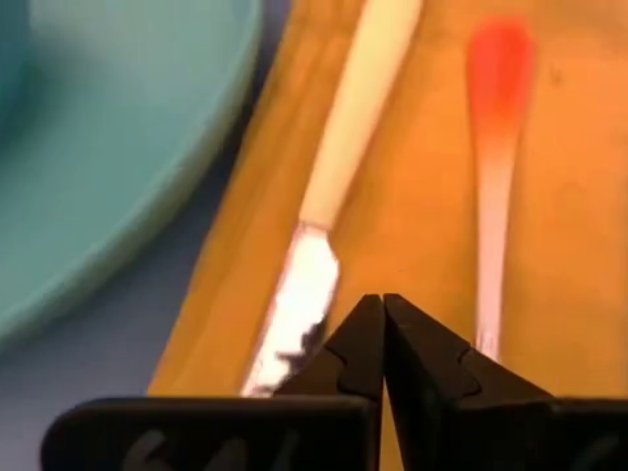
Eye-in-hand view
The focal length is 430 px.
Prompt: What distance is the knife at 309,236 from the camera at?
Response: Its depth is about 13.0 cm.

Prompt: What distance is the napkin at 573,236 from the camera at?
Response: Its depth is about 11.9 cm.

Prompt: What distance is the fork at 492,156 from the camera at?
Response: Its depth is about 13.2 cm.

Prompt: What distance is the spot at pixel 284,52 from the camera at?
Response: Its depth is about 15.8 cm.

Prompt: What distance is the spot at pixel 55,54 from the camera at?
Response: Its depth is about 17.5 cm.

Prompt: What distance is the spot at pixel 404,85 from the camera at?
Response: Its depth is about 14.5 cm.

